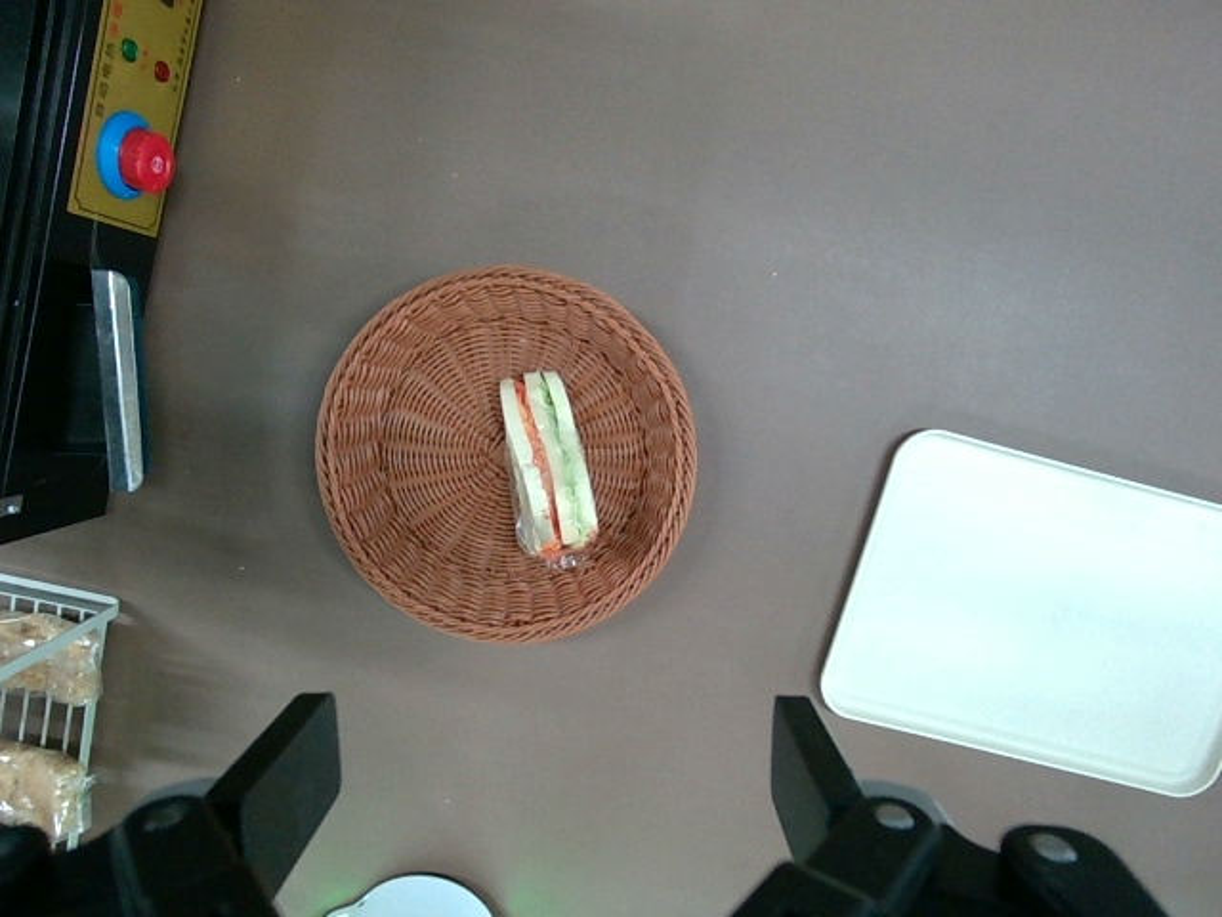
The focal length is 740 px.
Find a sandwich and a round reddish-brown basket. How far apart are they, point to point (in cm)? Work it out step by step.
Sandwich: pixel (547, 465), depth ≈ 54.6 cm
Round reddish-brown basket: pixel (411, 440), depth ≈ 61.1 cm
Difference in the image plane ≈ 12.0 cm
Depth difference = 61.1 - 54.6 = 6.5 cm
Distance = √(difference in the image plane² + depth difference²) = √(12.0² + 6.5²) = 13.6 cm
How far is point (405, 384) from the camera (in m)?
0.60
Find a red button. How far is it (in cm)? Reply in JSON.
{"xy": [132, 157], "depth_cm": 49.8}
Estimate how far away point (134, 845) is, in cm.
9.8
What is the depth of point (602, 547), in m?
0.62
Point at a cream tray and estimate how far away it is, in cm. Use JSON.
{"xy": [1041, 612], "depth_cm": 64.6}
